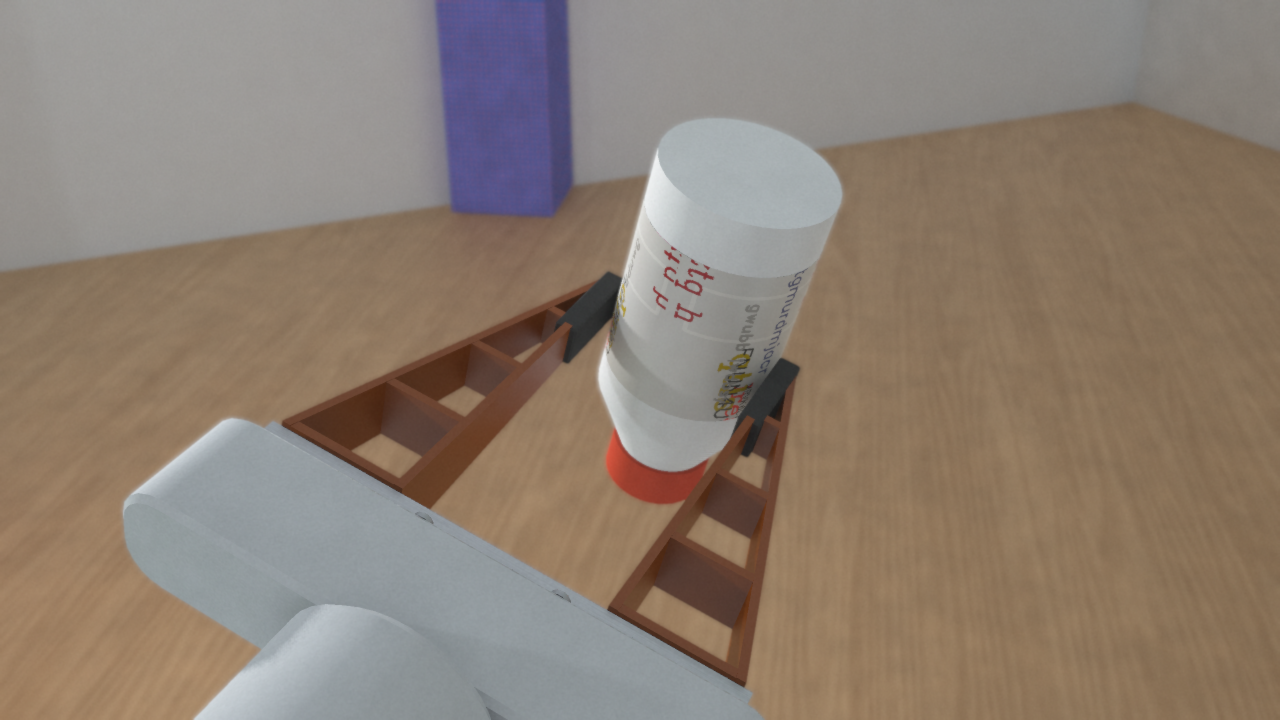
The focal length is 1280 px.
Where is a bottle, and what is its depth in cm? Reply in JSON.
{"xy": [708, 295], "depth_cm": 31.7}
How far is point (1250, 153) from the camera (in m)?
3.249
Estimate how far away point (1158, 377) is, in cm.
216.0
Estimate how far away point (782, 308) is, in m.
0.325
